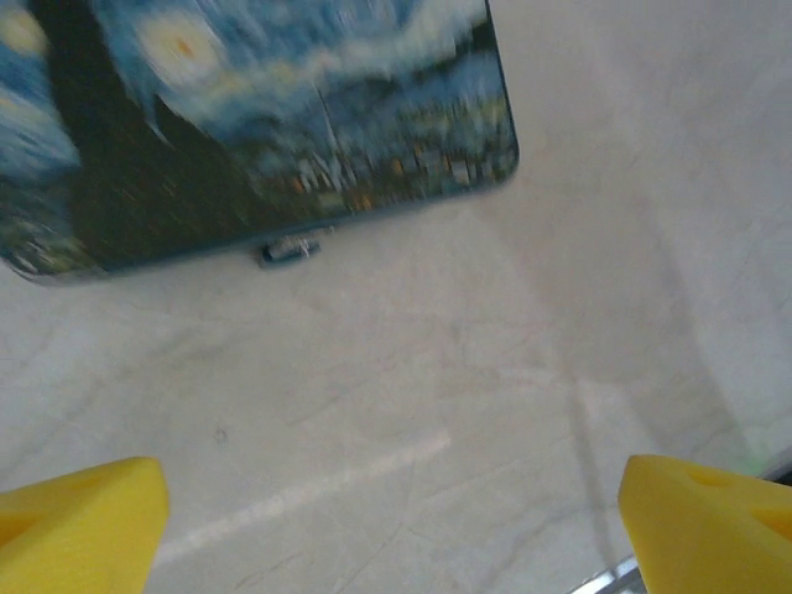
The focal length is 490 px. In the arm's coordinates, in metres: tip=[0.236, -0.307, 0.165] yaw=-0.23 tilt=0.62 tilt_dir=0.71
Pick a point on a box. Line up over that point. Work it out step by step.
Box: pixel (249, 124)
Where the gripper would land: (268, 385)
Offset right in the picture ≈ -0.019 m
Offset up in the picture ≈ 0.093 m
Picture right, in the arm's axes = (cos(yaw), sin(yaw)) = (cos(-0.23), sin(-0.23)) = (0.974, -0.228)
Picture up, in the arm's axes = (-sin(yaw), cos(yaw)) = (0.228, 0.974)
Move = offset right × picture right + offset up × picture up = -0.019 × (0.974, -0.228) + 0.093 × (0.228, 0.974) = (0.003, 0.095) m
Target = tip + move = (0.236, -0.307) + (0.003, 0.095) = (0.239, -0.212) m
Length of the move = √(0.003² + 0.095²) = 0.095 m
Lined up already (within 0.02 m)? 0.095 ≥ 0.02, so no
